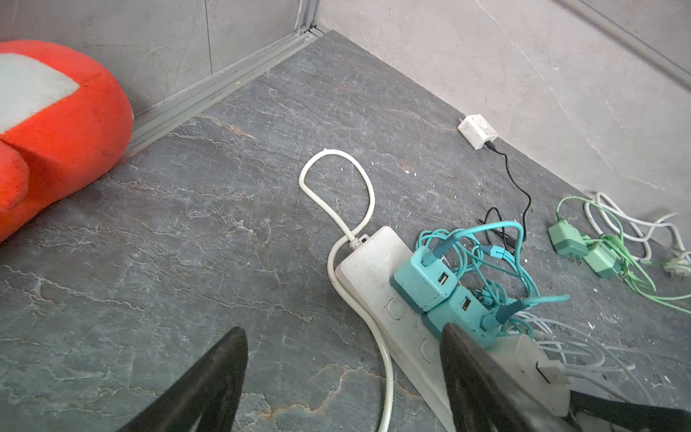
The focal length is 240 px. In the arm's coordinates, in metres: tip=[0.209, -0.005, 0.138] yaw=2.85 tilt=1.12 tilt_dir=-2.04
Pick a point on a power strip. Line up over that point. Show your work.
Power strip: at (365, 270)
Where the gripper would land: (287, 368)
Error right in the picture ≈ 0.059 m
Error up in the picture ≈ 0.073 m
Picture right, in the arm's axes = (cos(yaw), sin(yaw)) = (cos(2.85), sin(2.85)) = (-0.958, 0.287)
Picture up, in the arm's axes = (-sin(yaw), cos(yaw)) = (-0.287, -0.958)
Move = error right * picture right + error up * picture up = 0.059 * (-0.958, 0.287) + 0.073 * (-0.287, -0.958) = (-0.077, -0.053) m
Goal = tip + move = (0.209, -0.005) + (-0.077, -0.053) = (0.132, -0.058) m
Distance to move = sqrt((-0.077)^2 + (-0.053)^2) = 0.093 m
Already lined up (within 0.02 m)? 0.093 >= 0.02, so no
